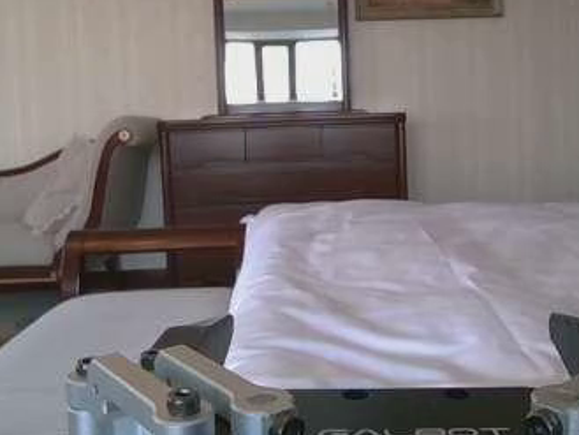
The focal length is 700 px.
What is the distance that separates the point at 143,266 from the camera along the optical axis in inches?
145.15

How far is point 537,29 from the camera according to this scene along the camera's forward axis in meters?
3.632

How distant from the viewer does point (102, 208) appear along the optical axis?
307.2cm

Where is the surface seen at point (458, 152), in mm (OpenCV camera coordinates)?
(927, -356, 3729)

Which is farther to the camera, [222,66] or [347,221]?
[222,66]

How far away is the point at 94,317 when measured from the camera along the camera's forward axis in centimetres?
152.7

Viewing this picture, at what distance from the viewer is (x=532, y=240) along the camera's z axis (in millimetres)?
1166

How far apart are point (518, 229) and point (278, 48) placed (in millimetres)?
2604

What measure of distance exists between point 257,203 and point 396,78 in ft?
3.494

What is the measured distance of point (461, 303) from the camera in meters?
0.780

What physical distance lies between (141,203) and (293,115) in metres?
0.909

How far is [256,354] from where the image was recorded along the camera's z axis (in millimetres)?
694

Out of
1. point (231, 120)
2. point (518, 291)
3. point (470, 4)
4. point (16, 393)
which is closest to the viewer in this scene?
point (518, 291)

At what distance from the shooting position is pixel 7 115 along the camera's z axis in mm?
3766

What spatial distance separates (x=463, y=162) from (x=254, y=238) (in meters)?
2.432

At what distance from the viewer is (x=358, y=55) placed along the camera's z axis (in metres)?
3.675

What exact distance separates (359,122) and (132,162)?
1.069 metres

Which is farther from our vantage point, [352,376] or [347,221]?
[347,221]

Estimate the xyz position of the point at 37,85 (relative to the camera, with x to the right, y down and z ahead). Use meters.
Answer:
(-1.316, -0.698, 3.742)

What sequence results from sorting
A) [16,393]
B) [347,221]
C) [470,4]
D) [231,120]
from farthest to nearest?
[470,4] > [231,120] > [347,221] > [16,393]

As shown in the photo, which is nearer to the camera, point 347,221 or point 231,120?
point 347,221

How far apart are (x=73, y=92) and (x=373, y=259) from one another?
3025 mm

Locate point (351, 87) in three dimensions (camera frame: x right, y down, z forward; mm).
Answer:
(333, -699, 3685)
